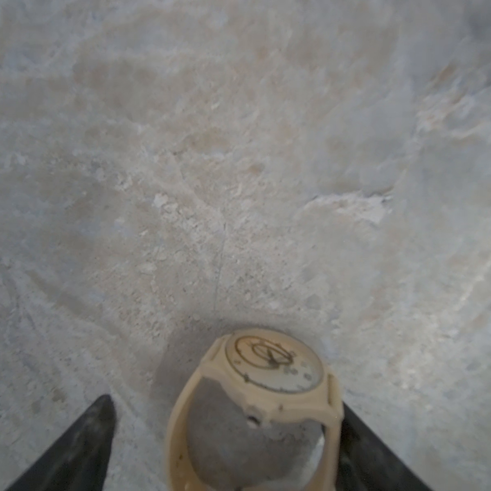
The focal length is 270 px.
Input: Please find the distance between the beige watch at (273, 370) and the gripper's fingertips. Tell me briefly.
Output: 0.028 m from the fingertips.
